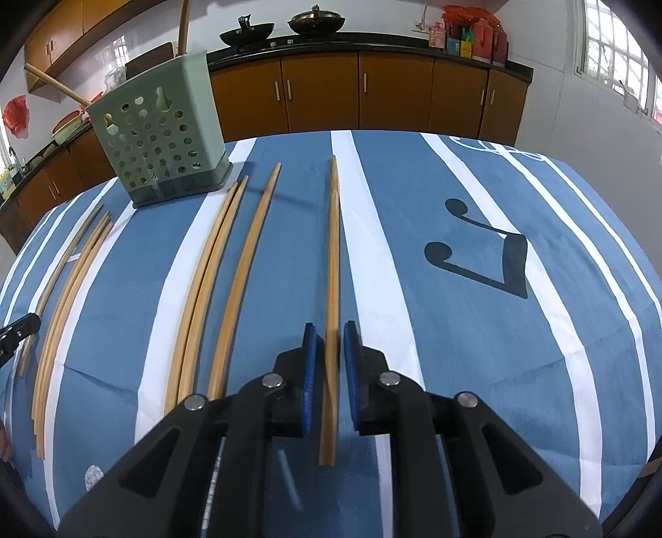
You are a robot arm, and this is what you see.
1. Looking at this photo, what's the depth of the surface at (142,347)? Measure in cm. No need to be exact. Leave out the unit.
12
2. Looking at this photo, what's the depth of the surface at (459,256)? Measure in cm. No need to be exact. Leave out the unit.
16
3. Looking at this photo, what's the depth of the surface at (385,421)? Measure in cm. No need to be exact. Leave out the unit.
6
